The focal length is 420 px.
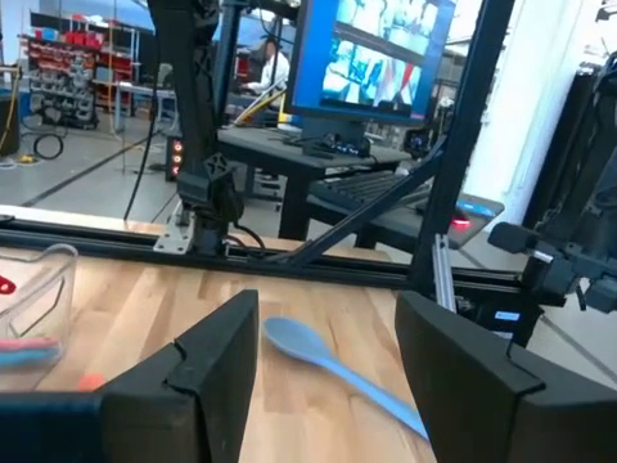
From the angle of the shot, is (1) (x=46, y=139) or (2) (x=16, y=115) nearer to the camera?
(2) (x=16, y=115)

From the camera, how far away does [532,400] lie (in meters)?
0.058

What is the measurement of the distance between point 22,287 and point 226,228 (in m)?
0.287

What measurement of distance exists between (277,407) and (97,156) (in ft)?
15.520

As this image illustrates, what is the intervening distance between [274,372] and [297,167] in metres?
0.588

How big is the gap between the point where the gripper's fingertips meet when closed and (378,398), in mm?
355

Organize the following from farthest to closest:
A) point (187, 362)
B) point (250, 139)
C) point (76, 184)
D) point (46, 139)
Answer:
point (46, 139), point (76, 184), point (250, 139), point (187, 362)

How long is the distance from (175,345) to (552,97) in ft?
14.678

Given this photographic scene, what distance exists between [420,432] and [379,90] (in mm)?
936

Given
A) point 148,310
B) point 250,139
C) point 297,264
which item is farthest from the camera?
point 250,139

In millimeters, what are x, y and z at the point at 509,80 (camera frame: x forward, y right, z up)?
(3811, 1805, 1359)

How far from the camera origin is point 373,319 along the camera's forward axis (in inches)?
23.58

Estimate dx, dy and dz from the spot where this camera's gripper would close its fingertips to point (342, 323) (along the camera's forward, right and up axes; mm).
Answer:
(466, 41, -107)

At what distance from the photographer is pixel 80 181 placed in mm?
3515

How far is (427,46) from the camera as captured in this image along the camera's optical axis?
1.253m

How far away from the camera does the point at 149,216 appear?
9.984ft

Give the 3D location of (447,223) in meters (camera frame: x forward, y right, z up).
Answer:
(0.697, 0.229, 0.014)

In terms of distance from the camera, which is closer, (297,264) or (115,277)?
(115,277)

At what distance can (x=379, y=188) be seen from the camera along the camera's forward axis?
1.024 metres

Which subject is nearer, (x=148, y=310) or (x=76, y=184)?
(x=148, y=310)

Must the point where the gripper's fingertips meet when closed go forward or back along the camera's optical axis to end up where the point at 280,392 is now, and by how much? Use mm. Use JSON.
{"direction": "forward", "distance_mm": 310}

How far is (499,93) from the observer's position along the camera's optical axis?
3.859 meters

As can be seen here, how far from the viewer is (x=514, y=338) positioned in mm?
765

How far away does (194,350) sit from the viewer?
0.070 metres

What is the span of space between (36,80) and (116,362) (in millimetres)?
5216

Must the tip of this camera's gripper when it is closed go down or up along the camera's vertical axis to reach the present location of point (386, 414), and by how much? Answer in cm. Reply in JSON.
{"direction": "down", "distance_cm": 16.4}

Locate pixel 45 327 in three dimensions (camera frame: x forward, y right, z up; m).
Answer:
(0.445, -0.292, -0.106)
